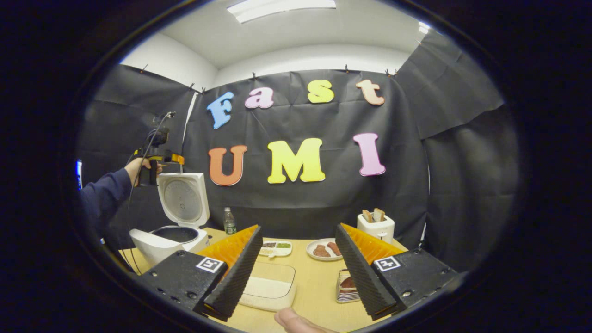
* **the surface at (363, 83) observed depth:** 971 millimeters
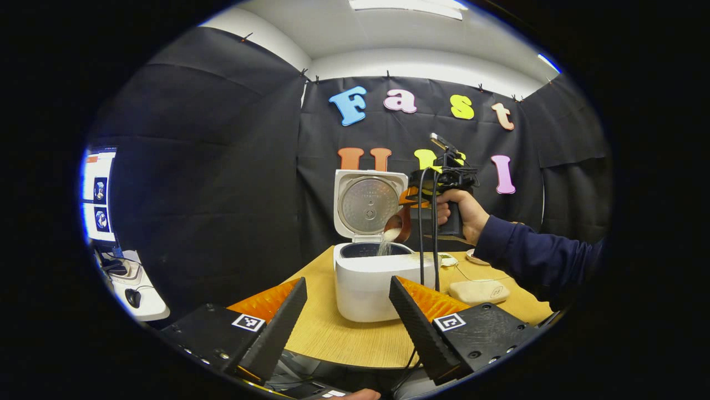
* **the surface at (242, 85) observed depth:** 568 millimeters
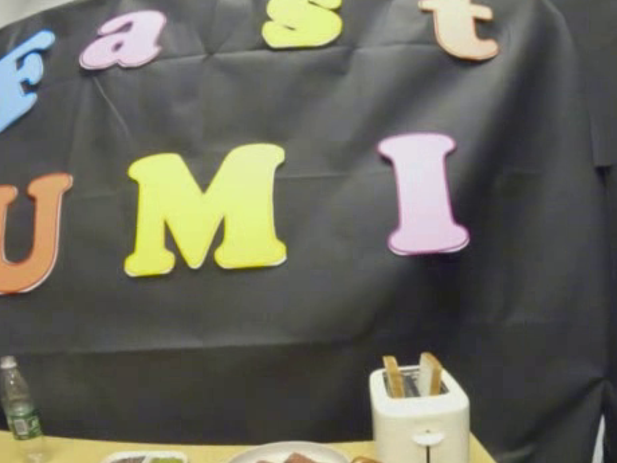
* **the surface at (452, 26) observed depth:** 1018 millimeters
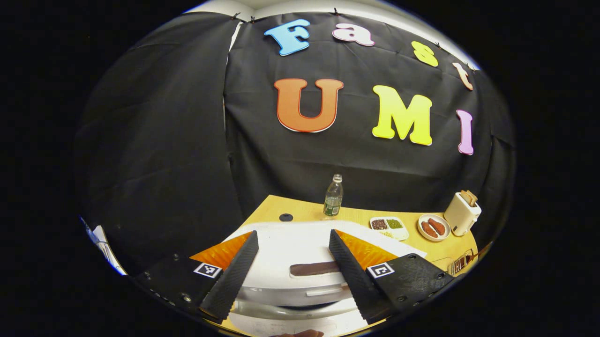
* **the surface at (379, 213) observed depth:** 544 millimeters
